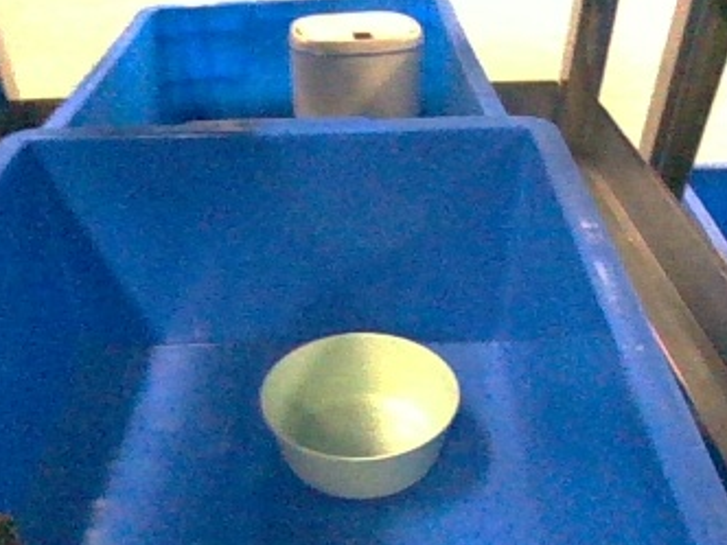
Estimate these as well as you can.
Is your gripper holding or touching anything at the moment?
Nothing that can be seen.
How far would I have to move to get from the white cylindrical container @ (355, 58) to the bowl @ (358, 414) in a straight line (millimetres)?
The distance separating the white cylindrical container @ (355, 58) and the bowl @ (358, 414) is roughly 414 mm.
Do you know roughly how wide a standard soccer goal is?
A standard full-size soccer goal is about 7.32 metres wide.
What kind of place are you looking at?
It looks like a storage rack with large blue plastic bins on it.
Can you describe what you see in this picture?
A pale green bowl sits in a blue plastic bin, with another blue bin behind it holding a whitish container, and dark rack parts to the right.
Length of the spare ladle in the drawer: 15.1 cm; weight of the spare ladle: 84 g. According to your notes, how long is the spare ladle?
15.1 cm
